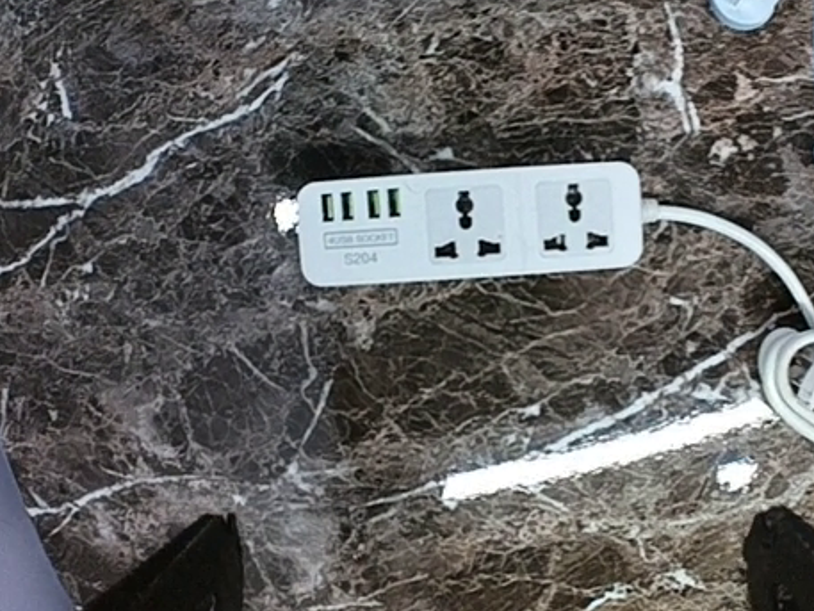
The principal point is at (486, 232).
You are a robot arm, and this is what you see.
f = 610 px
Q: What is the position of the white power strip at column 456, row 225 expressed in the camera frame? Axes: x forward, y right, z up. Answer in millimetres.
A: (275, -14, 3)
